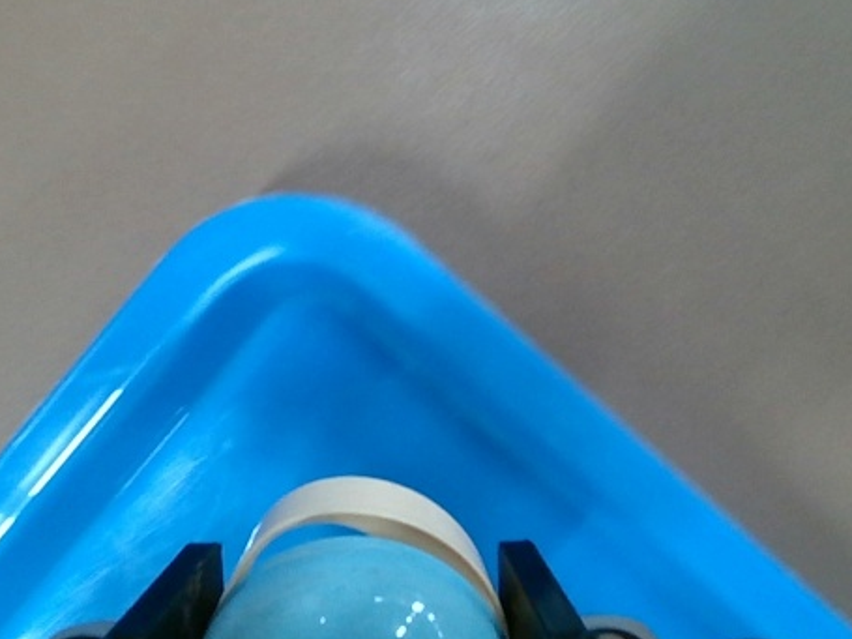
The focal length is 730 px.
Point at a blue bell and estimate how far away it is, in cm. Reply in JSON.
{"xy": [356, 638], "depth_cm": 11.9}
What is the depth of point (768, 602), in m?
0.164
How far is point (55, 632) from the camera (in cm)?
19.3
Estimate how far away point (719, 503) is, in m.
0.193
